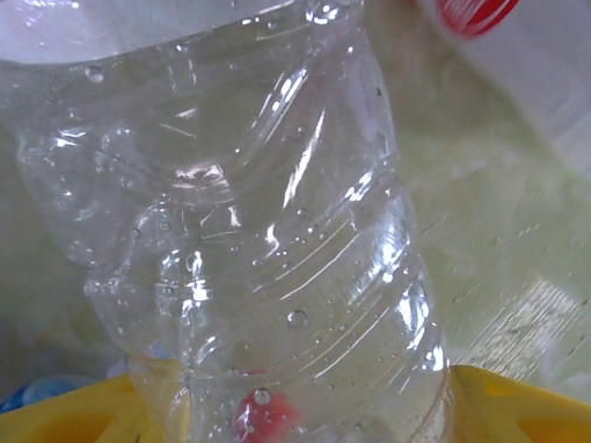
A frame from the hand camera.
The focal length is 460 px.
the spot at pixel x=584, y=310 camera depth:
9 in.
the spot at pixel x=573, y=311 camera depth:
9 in.
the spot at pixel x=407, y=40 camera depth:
10 in.
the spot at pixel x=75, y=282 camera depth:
9 in.
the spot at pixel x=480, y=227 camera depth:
9 in.
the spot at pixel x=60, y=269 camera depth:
9 in.
